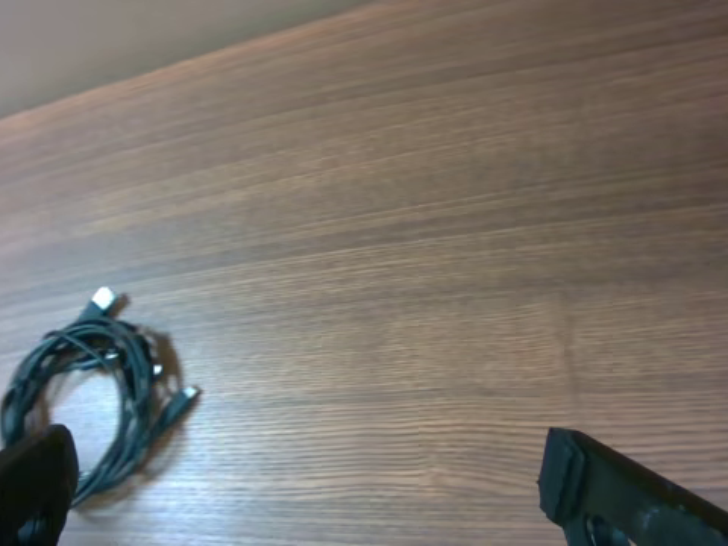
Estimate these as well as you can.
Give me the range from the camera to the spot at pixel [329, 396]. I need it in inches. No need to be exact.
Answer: About 11 inches.
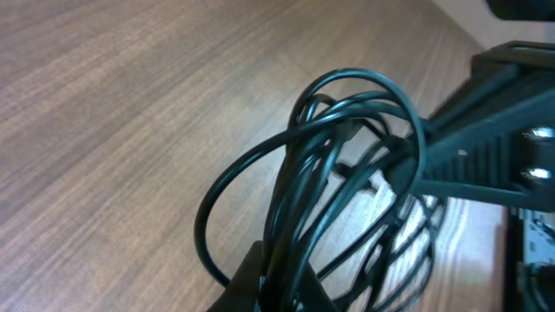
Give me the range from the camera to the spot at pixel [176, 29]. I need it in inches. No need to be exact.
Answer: About 13 inches.
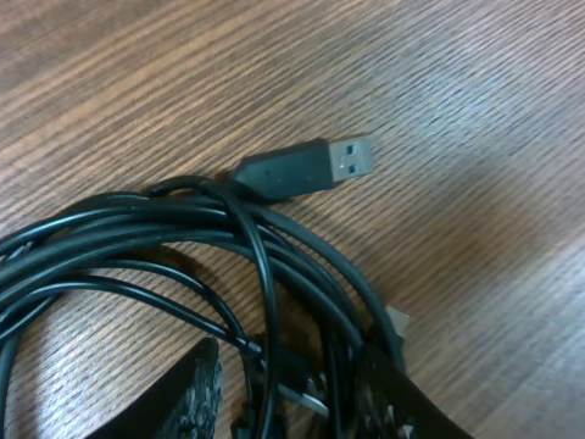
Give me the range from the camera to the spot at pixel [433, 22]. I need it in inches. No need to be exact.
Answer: About 5 inches.
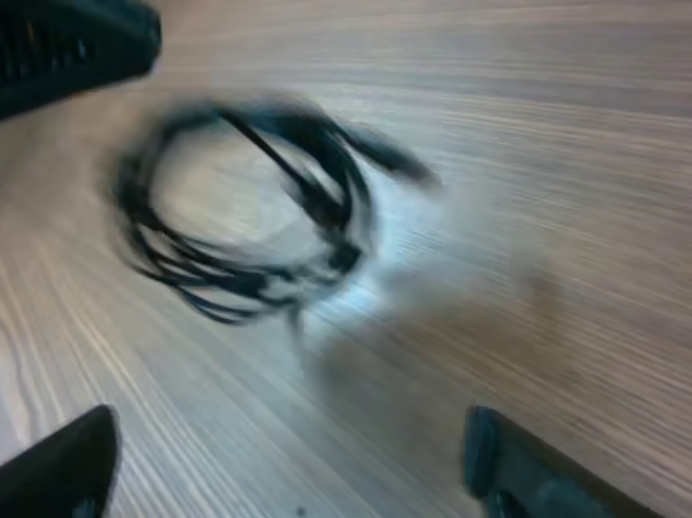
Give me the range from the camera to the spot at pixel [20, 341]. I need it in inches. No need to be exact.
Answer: About 19 inches.
